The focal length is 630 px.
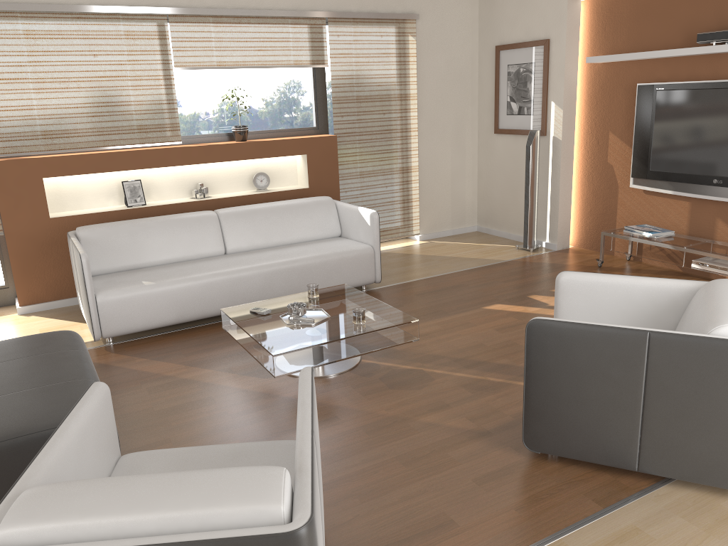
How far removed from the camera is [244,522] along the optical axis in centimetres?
140

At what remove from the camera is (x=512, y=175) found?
6619 mm

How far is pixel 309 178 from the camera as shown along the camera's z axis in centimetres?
599

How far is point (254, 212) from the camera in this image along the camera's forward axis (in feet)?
17.1

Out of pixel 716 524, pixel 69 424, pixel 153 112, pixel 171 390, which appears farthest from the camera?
pixel 153 112

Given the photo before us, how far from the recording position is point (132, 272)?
4.65m

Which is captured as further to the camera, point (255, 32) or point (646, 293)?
point (255, 32)

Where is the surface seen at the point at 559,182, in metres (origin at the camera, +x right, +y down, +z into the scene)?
(1.88, -0.87, 6.07)

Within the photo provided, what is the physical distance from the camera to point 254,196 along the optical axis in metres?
5.76

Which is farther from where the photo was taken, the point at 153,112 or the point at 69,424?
the point at 153,112

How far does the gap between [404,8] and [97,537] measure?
5.87m

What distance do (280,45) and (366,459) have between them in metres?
4.12

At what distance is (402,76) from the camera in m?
6.34

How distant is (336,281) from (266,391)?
5.36 feet

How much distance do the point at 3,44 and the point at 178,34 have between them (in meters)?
1.29

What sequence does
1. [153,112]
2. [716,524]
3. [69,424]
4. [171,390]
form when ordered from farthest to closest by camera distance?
[153,112] > [171,390] > [716,524] > [69,424]

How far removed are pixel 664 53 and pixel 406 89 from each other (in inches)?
94.8

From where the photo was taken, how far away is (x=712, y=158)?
16.0 feet

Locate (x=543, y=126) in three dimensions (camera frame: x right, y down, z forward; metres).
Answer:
(1.73, -1.42, 6.09)

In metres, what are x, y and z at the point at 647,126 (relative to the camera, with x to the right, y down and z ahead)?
(2.39, -1.24, 5.32)

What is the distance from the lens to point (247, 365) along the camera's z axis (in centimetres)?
385

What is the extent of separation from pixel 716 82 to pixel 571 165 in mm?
1541

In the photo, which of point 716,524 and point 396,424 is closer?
point 716,524
